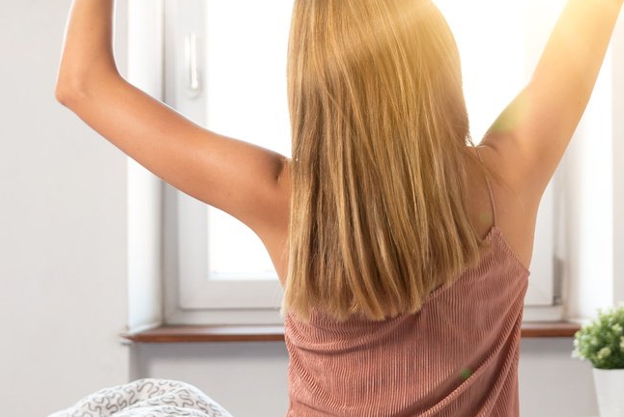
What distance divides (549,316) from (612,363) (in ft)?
1.91

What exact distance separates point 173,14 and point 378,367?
5.47 ft

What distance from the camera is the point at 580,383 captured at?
2382 millimetres

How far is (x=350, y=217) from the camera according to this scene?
1.07 m

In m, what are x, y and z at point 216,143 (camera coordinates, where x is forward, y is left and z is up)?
(1.12, 0.10, 0.07)

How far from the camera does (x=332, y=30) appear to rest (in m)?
1.08

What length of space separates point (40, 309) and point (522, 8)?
4.14 feet

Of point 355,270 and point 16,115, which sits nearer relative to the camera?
point 355,270

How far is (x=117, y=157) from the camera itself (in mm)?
2294

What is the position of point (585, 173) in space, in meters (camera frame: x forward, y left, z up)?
(2.41, -0.61, 0.08)

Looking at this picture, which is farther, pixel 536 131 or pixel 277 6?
pixel 277 6

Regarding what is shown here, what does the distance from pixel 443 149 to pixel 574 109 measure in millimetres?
173

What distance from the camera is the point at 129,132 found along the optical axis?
1137mm

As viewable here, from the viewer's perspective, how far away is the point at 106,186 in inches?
89.9

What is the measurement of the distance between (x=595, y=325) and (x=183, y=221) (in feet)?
3.38

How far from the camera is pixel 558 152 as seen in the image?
116 centimetres

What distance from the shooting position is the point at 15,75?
2.25 meters

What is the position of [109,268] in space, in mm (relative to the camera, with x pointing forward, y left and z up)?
(2286, 413, -123)

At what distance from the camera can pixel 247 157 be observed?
1.12m

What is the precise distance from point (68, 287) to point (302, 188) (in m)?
1.28
